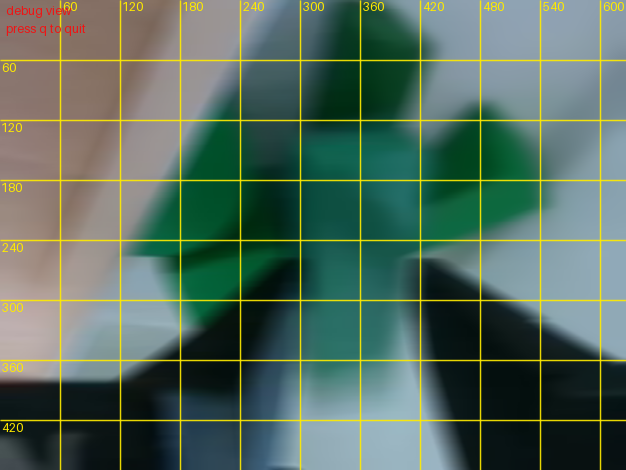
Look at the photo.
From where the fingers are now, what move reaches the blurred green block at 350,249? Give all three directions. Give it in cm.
Left by 0 centimeters; up by 1 centimeter; back by 1 centimeter

